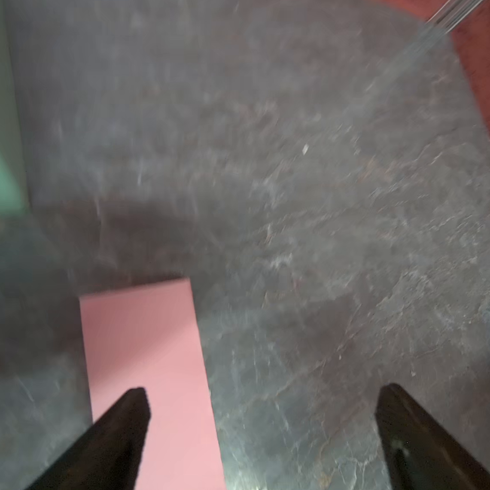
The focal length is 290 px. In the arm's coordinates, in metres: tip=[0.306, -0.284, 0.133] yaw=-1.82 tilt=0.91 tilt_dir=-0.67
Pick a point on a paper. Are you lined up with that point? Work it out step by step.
Paper: at (144, 359)
Going straight down, the gripper lands at: (181, 370)
Offset right in the picture: about -0.025 m
Offset up in the picture: about 0.007 m
Picture right, in the arm's axes = (cos(yaw), sin(yaw)) = (cos(-1.82), sin(-1.82)) = (-0.247, -0.969)
Picture up, in the arm's axes = (-sin(yaw), cos(yaw)) = (0.969, -0.247)
Move = offset right * picture right + offset up * picture up = -0.025 * (-0.247, -0.969) + 0.007 * (0.969, -0.247) = (0.013, 0.022) m
Target = tip + move = (0.306, -0.284) + (0.013, 0.022) = (0.319, -0.262) m
Length of the move = sqrt(0.013^2 + 0.022^2) = 0.026 m
Lined up (within 0.02 m)? 0.026 >= 0.02, so no
